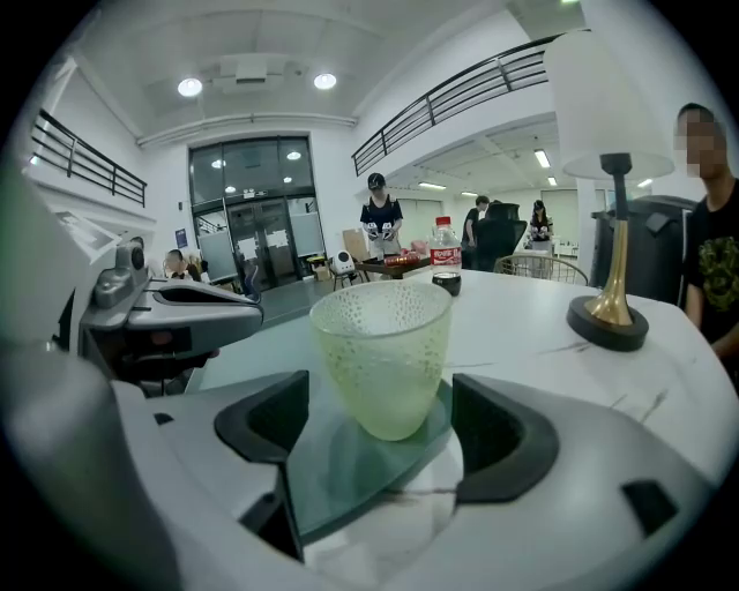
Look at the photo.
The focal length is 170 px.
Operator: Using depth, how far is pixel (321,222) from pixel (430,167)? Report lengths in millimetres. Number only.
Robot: 3284
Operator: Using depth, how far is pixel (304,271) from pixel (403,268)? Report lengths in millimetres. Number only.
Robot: 4425
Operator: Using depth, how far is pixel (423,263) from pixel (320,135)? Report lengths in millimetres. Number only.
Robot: 5567
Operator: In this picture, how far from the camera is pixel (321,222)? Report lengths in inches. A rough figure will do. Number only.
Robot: 191
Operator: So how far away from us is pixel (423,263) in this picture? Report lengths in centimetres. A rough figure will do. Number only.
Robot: 144
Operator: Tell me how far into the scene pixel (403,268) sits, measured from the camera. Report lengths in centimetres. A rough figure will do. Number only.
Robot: 133
